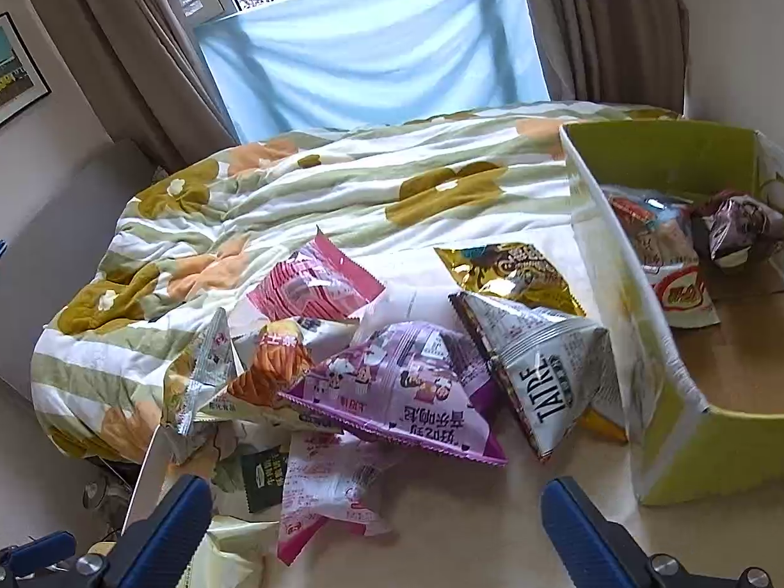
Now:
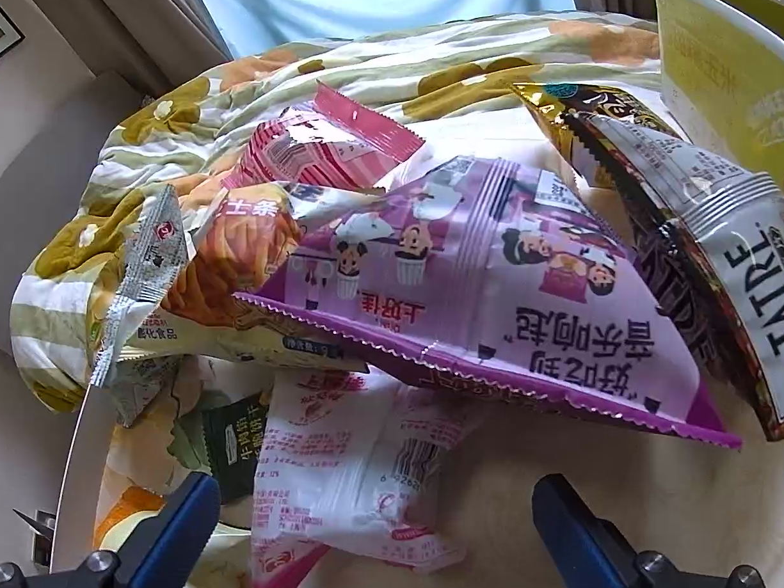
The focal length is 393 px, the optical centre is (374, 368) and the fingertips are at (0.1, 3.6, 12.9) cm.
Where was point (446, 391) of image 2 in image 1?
[382, 443]
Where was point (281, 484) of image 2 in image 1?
[298, 486]
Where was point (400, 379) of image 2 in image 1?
[359, 437]
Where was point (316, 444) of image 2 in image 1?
[316, 469]
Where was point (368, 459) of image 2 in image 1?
[341, 474]
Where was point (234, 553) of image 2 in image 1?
[264, 535]
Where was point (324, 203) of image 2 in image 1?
[320, 333]
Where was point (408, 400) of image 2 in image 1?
[364, 448]
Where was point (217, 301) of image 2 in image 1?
[262, 392]
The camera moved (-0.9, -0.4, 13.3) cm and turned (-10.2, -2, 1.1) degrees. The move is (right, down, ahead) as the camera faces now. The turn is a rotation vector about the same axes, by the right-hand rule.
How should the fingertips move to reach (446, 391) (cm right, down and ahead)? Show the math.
Same point in image 1: (382, 443)
Lens distortion: small
Corrected for the turn = (382, 443) rotated by (10.2, 2, -1.1) degrees = (396, 372)
Disparity in x = 396 - 446 = -50 px
Pixels from centre = 396 - 374 = 22 px
Depth = (focal length * move right - pixels from centre * move ahead) / disparity = (393 * (-0.9) - 22 * 13.3) / (-50) = (-353.7 - 292.6) / (-50) = -646.3 / (-50) = 12.9 cm
Right of the camera = (x - centre x) * depth / focal length = (446 - 374) * 12.9 / 393 = 2.4 cm
Down from the camera = (y - centre y) * depth / focal length = (391 - 368) * 12.9 / 393 = 0.8 cm
Offset = (right, down, depth) - fingertips = (2.4, 0.8, 12.9) - (0.1, 3.6, 12.9) = (2.3, -2.8, 0.0) cm
Would closing now pinch that exact spot? no
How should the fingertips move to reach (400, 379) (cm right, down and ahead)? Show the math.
Same point in image 1: (359, 437)
Lens distortion: small
Corrected for the turn = (359, 437) rotated by (10.2, 2, -1.1) degrees = (374, 366)
Disparity in x = 374 - 400 = -26 px
Pixels from centre = 374 - 374 = 0 px
Depth = (focal length * move right - pixels from centre * move ahead) / disparity = (393 * (-0.9) - 0 * 13.3) / (-26) = (-353.7 - 0) / (-26) = -353.7 / (-26) = 13.6 cm
Right of the camera = (x - centre x) * depth / focal length = (400 - 374) * 13.6 / 393 = 0.9 cm
Down from the camera = (y - centre y) * depth / focal length = (379 - 368) * 13.6 / 393 = 0.4 cm
Offset = (right, down, depth) - fingertips = (0.9, 0.4, 13.6) - (0.1, 3.6, 12.9) = (0.8, -3.2, 0.7) cm
Would closing now pinch that exact spot? no
